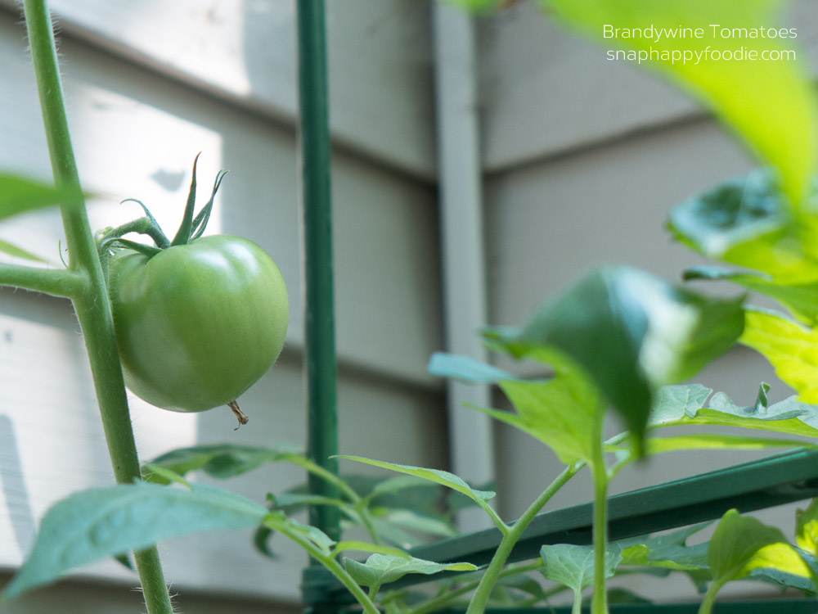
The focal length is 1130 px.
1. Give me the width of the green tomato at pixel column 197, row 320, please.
Probably around 2.3 inches.
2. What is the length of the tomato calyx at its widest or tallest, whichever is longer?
I make the tomato calyx about 2.0 inches.
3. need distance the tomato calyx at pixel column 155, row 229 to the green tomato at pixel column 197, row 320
Around 2.0 inches.
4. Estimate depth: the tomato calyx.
Somewhere near 15.2 inches.
